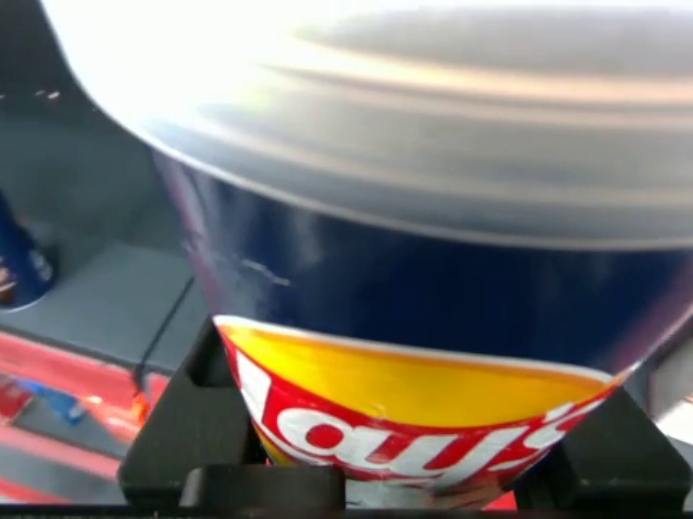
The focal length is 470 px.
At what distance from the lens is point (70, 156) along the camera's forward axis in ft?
1.883

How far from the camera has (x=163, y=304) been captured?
43.3 cm

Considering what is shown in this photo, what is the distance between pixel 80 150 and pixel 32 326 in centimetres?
25.6

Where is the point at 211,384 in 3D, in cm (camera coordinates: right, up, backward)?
(-2.5, -2.3, -8.8)

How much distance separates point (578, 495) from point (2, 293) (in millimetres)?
485

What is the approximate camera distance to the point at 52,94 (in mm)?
545

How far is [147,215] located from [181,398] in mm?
465

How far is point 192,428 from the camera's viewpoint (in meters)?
0.079

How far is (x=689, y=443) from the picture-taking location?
0.370 m

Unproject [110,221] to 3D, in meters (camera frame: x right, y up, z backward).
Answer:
(-0.252, 0.041, -0.503)

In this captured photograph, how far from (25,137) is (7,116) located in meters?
0.035

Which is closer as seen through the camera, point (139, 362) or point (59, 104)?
point (139, 362)

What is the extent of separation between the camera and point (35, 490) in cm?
102.6

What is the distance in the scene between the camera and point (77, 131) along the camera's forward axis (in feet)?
1.901

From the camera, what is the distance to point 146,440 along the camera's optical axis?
0.077 m

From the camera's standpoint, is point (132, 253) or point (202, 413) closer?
point (202, 413)

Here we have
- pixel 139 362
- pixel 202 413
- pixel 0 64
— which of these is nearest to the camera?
pixel 202 413

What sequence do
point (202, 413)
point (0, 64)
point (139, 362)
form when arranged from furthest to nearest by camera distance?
point (0, 64), point (139, 362), point (202, 413)

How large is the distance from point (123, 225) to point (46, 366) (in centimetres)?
15.8

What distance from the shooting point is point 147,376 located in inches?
15.55

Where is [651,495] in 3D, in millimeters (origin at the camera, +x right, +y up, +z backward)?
(46, -35, -70)
